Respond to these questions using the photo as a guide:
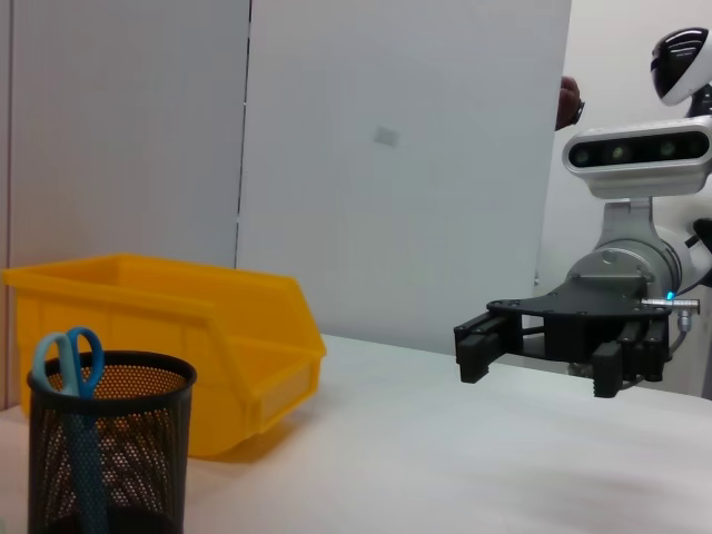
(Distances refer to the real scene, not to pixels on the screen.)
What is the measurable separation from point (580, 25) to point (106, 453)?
90.82 inches

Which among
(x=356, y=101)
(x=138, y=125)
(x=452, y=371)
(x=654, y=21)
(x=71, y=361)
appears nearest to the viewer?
(x=71, y=361)

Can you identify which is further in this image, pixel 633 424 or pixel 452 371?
pixel 452 371

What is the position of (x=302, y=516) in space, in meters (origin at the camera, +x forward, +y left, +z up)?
(0.431, 0.029, -0.156)

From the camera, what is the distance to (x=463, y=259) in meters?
0.861

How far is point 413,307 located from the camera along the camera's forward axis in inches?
34.85

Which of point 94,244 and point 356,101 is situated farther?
point 356,101

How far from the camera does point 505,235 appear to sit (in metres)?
0.844

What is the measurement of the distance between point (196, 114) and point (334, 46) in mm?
203

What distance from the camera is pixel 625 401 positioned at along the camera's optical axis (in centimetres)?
71.5

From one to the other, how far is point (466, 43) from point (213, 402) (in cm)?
55.9

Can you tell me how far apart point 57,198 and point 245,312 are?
190mm

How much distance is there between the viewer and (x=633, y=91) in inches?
87.75

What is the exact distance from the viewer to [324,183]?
0.894 m

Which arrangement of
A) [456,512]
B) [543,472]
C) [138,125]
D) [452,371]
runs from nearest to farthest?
[456,512], [543,472], [138,125], [452,371]

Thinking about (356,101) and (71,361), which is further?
(356,101)

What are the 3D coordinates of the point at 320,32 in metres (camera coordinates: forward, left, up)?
(0.868, 0.034, 0.303)

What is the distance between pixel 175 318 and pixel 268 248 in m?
0.454

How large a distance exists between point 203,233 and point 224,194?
68 millimetres

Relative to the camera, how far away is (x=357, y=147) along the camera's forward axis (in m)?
0.877

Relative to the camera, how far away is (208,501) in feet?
1.446

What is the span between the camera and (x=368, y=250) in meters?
0.891

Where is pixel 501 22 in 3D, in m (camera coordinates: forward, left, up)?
(0.813, -0.183, 0.295)
